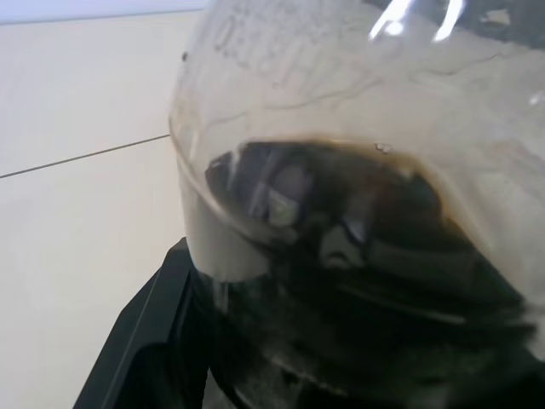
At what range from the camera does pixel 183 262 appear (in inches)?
2.79

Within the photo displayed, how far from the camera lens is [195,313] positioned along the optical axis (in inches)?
2.63

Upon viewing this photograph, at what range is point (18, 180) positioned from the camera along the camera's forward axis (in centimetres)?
18.8

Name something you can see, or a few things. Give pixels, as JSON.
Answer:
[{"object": "drink", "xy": [341, 256]}, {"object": "bottle", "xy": [281, 103]}]

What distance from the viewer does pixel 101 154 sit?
20.8 centimetres

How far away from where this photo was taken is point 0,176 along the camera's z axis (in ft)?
0.622
